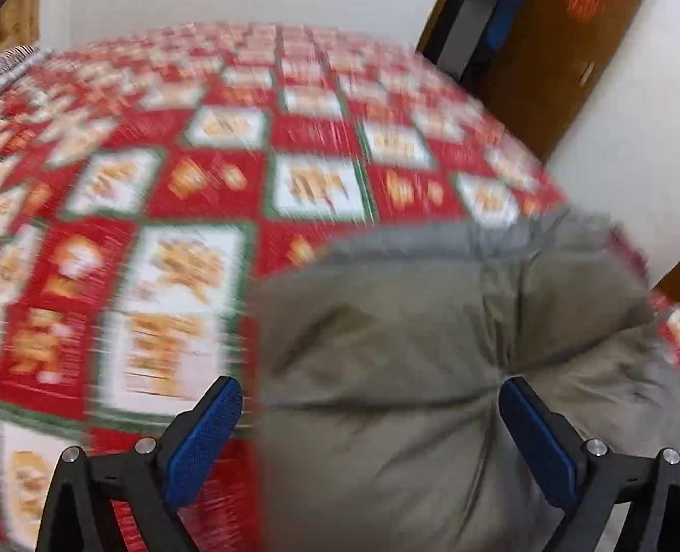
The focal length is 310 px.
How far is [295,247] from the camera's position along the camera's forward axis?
202mm

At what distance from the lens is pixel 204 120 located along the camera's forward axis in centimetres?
28.5

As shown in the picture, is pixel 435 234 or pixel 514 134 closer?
pixel 435 234

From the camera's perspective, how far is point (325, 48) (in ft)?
2.03

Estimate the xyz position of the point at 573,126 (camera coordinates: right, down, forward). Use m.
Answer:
(1.441, -0.981, 1.391)

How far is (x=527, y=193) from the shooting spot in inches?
13.93

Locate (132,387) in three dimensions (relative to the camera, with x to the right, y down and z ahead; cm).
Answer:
(-10.4, 5.3, 12.1)

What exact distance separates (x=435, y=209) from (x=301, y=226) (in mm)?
127

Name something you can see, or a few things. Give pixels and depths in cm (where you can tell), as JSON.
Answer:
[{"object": "garment", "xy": [417, 371]}, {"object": "brown wooden door", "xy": [559, 46]}, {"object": "cover", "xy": [163, 184], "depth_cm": 21.4}]

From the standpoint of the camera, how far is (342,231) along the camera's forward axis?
22.1 cm

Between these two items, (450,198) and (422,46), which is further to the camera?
(422,46)

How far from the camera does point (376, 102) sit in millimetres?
414

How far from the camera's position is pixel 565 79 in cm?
127.0

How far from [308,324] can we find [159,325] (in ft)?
0.27

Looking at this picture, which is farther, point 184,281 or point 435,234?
point 435,234

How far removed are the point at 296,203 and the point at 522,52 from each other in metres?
2.45

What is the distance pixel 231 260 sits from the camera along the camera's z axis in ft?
0.60

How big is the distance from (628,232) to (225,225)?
1855 mm
